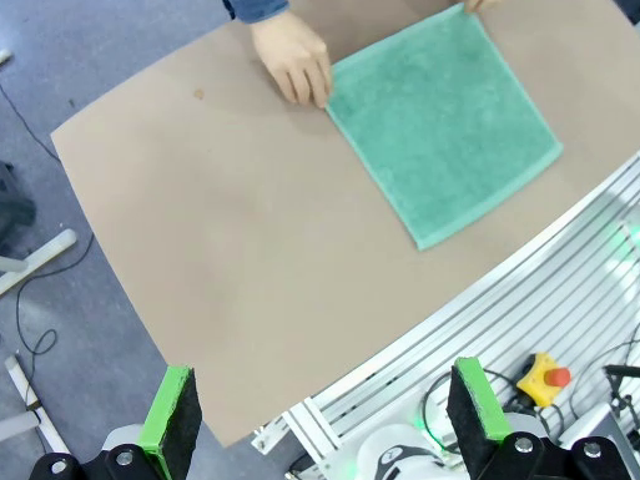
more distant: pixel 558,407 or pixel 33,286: Pixel 33,286
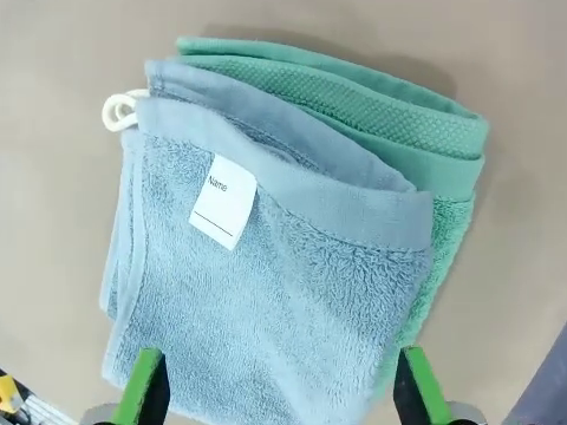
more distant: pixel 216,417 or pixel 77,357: Pixel 77,357
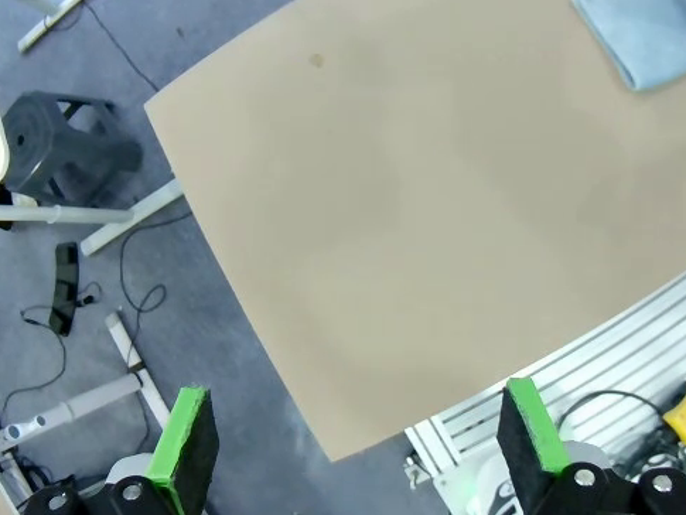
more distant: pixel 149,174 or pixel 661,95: Pixel 149,174
